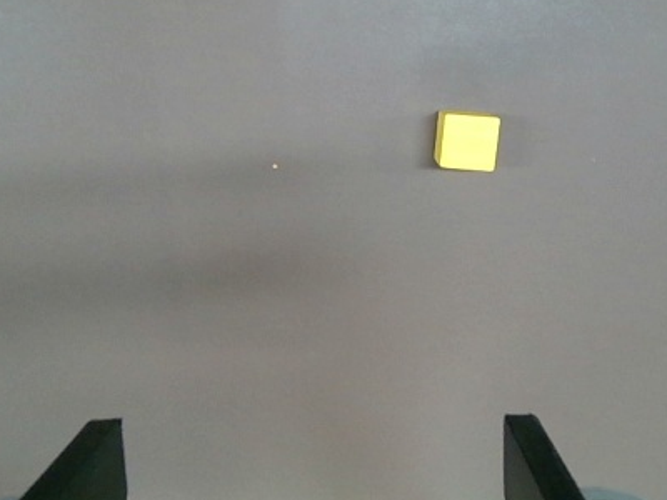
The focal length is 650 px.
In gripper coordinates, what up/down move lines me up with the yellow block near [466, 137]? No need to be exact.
Shift 6cm up.
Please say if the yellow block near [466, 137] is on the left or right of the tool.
Pretty sure it's right.
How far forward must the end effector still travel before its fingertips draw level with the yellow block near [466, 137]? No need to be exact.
That'd be 42cm.
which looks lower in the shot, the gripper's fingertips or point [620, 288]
The gripper's fingertips are lower in the shot.
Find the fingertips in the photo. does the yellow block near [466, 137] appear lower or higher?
In the photo, the yellow block near [466, 137] appears higher than the fingertips.
